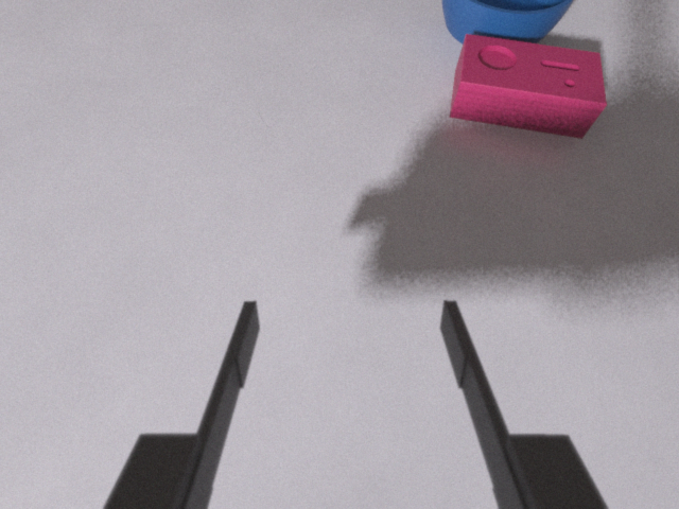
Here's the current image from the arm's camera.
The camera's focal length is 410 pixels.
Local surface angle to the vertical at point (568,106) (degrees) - 0°
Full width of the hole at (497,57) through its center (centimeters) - 2.2cm
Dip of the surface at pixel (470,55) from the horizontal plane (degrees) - 1°
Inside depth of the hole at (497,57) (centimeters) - 0.4cm
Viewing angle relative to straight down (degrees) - 28°
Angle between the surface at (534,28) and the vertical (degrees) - 10°
